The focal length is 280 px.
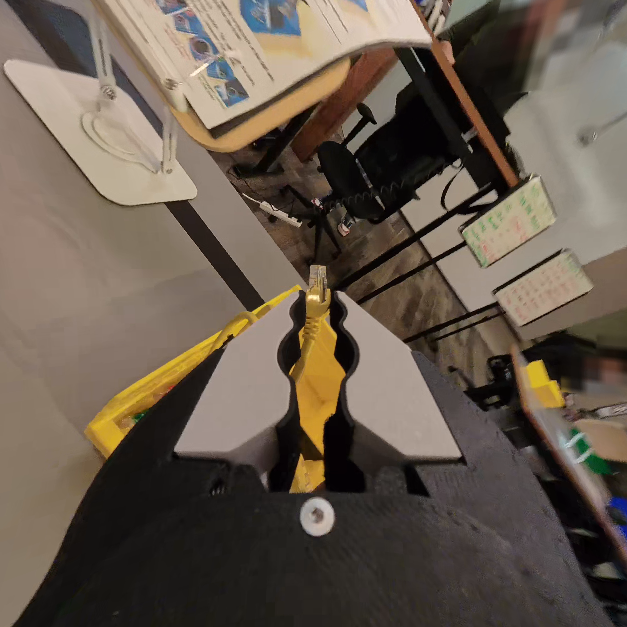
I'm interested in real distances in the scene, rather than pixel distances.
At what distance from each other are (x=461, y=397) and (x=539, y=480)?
3.19 m

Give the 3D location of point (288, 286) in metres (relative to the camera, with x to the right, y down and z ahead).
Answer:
(-0.052, -0.054, 0.589)

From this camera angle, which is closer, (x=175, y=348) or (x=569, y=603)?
(x=569, y=603)

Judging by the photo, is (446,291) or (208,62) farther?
(446,291)

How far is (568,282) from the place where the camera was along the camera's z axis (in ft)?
4.08

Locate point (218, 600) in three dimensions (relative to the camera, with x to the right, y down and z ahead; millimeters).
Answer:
(-14, 41, 39)

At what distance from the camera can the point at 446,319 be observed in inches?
145.74

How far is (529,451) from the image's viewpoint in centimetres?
242.9

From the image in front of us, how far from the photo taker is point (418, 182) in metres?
1.80

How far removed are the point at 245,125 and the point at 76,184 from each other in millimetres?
238

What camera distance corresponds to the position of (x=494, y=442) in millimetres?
65

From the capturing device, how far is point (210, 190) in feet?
1.81

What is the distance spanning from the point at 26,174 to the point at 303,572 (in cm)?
49.7

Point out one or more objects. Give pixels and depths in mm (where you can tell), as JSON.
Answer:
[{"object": "printed sheet", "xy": [255, 40], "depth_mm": 349}, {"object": "yellow ethernet cord", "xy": [312, 325]}, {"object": "yellow bin", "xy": [153, 383], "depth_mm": 255}, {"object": "office chair", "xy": [361, 182], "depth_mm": 1911}]

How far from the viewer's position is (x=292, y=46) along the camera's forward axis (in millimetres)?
355

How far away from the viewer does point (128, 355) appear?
0.33 metres

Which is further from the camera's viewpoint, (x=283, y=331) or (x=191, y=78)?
(x=191, y=78)

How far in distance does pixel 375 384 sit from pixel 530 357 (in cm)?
301.1
